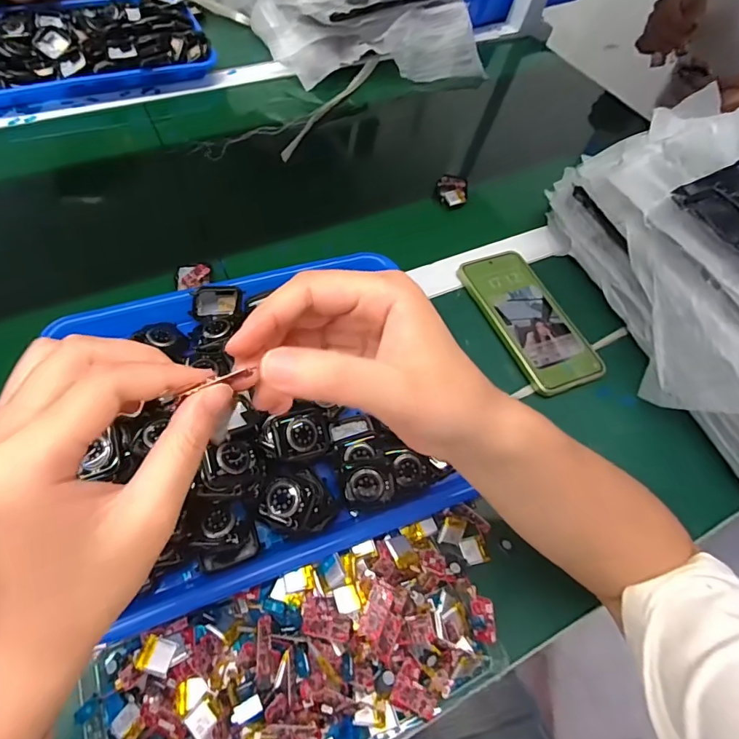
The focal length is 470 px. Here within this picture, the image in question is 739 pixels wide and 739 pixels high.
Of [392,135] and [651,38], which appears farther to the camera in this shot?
[392,135]

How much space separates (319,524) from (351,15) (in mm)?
671

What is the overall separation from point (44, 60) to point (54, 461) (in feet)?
2.327

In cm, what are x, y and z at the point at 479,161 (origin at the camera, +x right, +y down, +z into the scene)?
(20.9, -42.0, 96.0)

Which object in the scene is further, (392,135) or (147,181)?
(392,135)

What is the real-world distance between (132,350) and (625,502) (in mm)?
280

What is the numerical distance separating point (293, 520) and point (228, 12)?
0.801m

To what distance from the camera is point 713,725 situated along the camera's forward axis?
252 millimetres

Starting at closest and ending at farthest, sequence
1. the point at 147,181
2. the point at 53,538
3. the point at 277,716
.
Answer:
the point at 53,538 → the point at 277,716 → the point at 147,181

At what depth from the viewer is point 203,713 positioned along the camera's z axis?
0.275m

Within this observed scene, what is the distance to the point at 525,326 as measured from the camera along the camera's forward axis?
486 millimetres

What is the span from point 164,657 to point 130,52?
694 millimetres

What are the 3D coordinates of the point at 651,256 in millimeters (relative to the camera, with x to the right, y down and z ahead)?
(240, -101, 446)

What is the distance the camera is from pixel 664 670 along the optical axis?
287 millimetres

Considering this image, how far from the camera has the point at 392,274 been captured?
202 mm

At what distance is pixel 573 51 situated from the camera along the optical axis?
124.7 cm

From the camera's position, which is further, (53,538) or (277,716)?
(277,716)

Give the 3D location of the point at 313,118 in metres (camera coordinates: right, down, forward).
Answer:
(-0.080, -0.335, 0.604)

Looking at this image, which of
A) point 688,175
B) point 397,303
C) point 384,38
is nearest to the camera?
point 397,303

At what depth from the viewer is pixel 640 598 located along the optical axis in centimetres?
30.5

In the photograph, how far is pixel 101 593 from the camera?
0.156m

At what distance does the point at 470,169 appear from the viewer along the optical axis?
978 mm

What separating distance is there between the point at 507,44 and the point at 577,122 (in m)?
0.180
